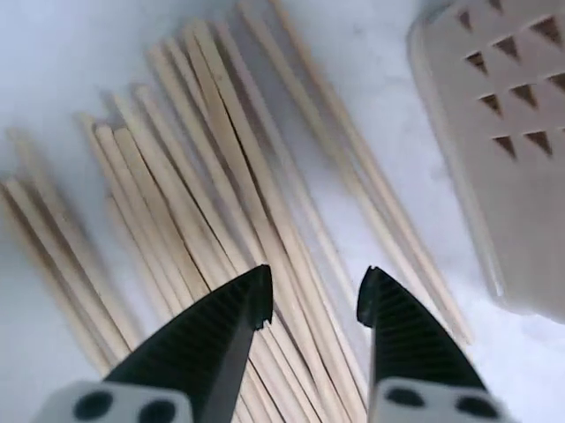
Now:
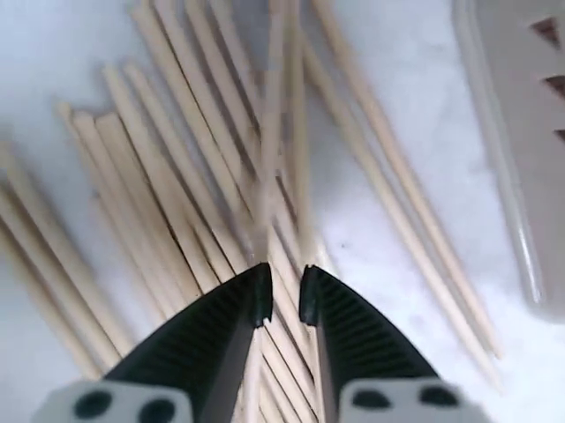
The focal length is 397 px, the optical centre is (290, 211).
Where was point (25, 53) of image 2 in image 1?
[51, 72]
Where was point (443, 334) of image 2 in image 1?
hidden
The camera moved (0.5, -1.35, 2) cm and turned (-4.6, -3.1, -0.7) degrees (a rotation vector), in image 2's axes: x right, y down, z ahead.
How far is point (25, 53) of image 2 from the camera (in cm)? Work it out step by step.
Match in image 1: (51, 72)
Lens distortion: small
Corrected for the turn = (51, 72) rotated by (4.6, 3.1, 0.7) degrees = (74, 37)
Parallax in x = 74 - 25 = 49 px
Pixels from centre = 74 - 290 = -216 px
Depth = (focal length * move right - pixels from centre * move ahead) / parallax = (397 * 0.5 - (-216) * 2) / 49 = (198.5 - (-432)) / 49 = 630.5 / 49 = 12.9 cm
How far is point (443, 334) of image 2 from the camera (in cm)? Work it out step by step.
Match in image 1: hidden, so can't triangulate
Depth ≈ 16.5 cm
